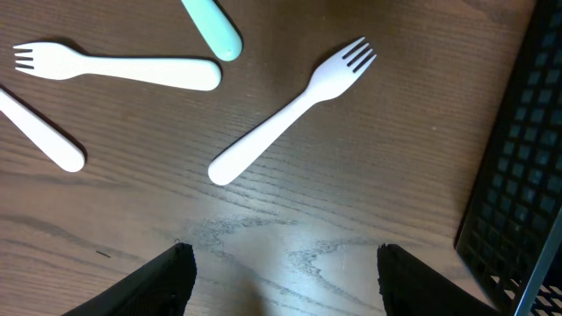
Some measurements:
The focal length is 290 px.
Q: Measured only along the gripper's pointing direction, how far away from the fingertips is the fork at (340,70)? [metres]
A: 0.143 metres
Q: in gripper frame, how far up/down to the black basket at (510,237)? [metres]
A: Down: 0.054 metres
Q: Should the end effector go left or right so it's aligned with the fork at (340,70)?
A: Right
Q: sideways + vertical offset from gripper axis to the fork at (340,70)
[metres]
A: Right: 0.042 metres, up: 0.039 metres
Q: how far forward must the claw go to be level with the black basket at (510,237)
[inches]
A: 2.8 inches
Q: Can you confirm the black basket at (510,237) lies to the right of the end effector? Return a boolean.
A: True
